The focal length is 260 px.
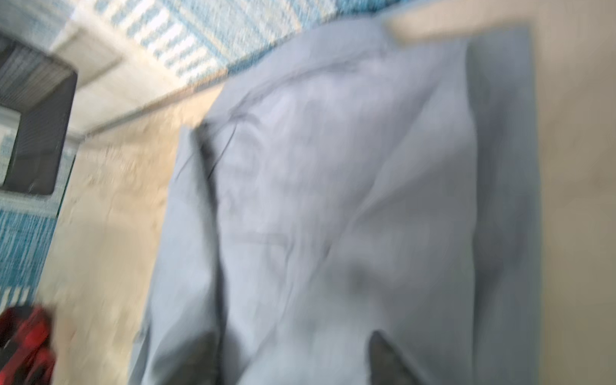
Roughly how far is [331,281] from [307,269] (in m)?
0.016

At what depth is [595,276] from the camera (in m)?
0.092

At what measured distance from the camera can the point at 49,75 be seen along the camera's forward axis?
0.814 feet

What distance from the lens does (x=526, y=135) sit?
0.112 meters

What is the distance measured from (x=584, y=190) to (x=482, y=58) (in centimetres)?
6.6

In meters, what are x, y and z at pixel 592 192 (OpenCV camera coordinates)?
(0.101, 0.000, 0.098)

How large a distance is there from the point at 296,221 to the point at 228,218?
2.36 inches

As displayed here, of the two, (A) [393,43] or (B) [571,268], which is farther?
(A) [393,43]

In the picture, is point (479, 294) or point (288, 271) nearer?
point (479, 294)

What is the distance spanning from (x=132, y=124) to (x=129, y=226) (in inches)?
6.13

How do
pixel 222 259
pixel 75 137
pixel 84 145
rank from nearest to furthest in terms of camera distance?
pixel 222 259
pixel 84 145
pixel 75 137

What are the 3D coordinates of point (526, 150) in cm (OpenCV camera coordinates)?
(8.7, -1.5, 11.0)

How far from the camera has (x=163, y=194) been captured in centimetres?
26.1

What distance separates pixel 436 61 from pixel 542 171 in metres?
0.065

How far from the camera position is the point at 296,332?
133 mm

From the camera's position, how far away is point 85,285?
1.042 ft

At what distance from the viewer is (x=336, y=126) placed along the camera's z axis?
154 mm

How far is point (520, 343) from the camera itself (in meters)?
0.093

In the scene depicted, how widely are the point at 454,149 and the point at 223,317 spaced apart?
0.157 meters

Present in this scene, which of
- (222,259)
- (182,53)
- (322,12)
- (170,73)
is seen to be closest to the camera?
(222,259)

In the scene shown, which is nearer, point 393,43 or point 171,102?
point 393,43

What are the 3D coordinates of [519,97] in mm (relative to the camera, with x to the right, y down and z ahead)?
(89, -37, 117)

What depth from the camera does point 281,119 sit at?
183 millimetres
